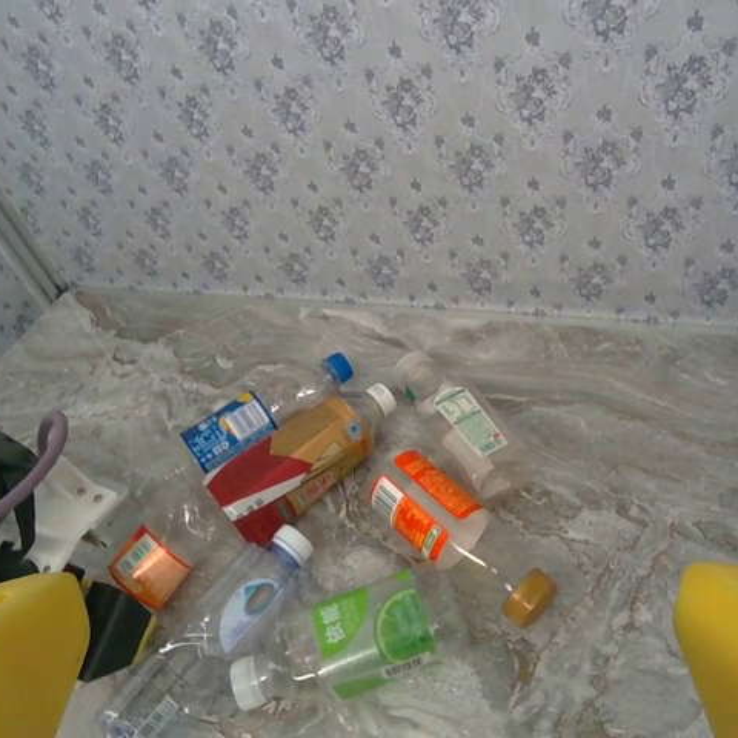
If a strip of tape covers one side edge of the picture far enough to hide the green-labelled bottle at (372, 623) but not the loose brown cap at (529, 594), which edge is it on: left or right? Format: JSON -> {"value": "left"}
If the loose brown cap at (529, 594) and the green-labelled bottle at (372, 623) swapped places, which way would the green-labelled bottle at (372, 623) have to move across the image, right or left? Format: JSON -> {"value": "right"}
